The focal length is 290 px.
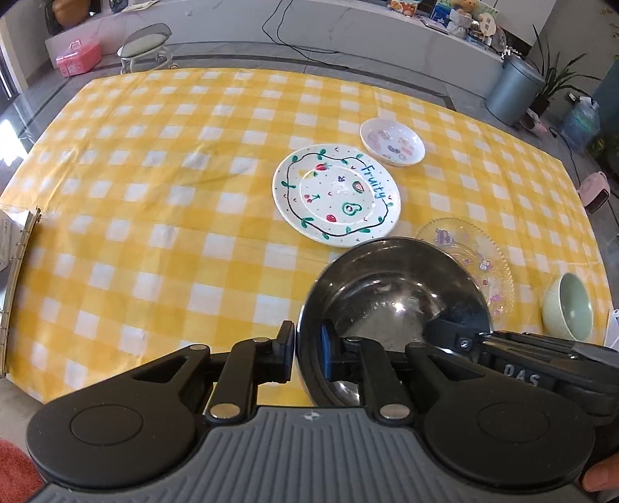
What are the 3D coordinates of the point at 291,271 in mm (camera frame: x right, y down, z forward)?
(-18, 12, 284)

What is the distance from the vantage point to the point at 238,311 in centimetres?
25.9

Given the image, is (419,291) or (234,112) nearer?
(419,291)

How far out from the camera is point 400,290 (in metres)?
0.18

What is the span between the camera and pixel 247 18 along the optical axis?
1.14 m

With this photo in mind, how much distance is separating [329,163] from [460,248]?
19.5cm

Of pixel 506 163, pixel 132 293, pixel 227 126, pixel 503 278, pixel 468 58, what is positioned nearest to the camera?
pixel 132 293

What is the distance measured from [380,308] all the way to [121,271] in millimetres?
256

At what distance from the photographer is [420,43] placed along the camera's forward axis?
118.1cm

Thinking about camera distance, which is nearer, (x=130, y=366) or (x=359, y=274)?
(x=359, y=274)

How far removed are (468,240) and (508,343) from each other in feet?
0.76

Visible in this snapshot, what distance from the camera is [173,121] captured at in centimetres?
36.2

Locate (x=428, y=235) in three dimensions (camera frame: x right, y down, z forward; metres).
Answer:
(0.136, -0.027, 0.313)

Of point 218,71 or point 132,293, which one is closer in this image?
point 132,293

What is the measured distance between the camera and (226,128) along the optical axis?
1.191 feet

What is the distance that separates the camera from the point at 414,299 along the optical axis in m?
0.18

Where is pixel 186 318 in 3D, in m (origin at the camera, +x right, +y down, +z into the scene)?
(-0.116, 0.056, 0.248)

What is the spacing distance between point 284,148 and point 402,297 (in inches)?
10.21

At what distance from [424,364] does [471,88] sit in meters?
1.92

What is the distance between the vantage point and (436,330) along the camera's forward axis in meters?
0.17

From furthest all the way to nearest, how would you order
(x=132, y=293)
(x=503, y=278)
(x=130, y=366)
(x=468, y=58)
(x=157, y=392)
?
(x=468, y=58) → (x=503, y=278) → (x=132, y=293) → (x=130, y=366) → (x=157, y=392)

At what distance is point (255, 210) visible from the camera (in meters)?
0.31

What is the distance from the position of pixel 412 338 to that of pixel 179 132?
0.39 m
